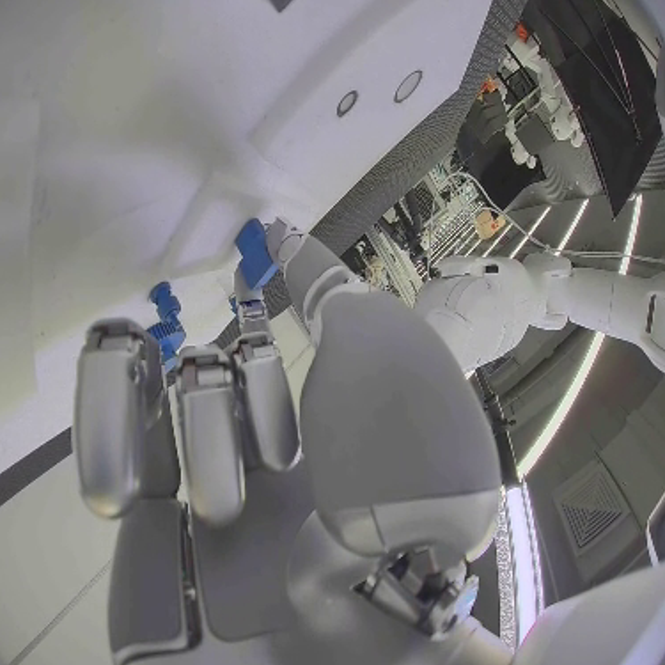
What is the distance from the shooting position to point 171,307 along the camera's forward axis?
0.397ft

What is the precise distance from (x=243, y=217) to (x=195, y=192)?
44mm

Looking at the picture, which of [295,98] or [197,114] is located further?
[295,98]

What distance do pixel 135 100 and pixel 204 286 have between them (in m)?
0.140

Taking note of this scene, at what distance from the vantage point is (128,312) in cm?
10.8

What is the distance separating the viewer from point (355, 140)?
0.472 feet

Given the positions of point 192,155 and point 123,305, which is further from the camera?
point 123,305

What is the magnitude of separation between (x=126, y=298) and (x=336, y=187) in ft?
0.565

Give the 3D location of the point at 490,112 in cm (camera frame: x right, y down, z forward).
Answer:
(125.5, -133.1, 133.1)

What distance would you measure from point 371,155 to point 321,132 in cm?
8.9

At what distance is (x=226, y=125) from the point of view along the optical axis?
0.226 feet

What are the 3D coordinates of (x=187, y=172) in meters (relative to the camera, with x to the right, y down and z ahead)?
(-0.055, -0.049, 0.073)

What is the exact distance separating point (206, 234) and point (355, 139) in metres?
0.108

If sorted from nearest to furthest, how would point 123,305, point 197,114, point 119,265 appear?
point 197,114, point 119,265, point 123,305

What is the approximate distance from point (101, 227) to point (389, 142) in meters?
0.207

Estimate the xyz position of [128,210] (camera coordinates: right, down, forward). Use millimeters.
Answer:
(-73, -35, 62)

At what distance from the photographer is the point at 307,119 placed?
0.095 m

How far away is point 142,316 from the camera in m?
0.125

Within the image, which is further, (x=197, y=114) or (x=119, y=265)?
(x=119, y=265)

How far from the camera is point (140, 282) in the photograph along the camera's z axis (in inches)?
3.94

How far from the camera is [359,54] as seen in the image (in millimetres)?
76

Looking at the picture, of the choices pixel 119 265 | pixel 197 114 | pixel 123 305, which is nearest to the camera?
pixel 197 114

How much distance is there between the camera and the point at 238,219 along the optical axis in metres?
0.125
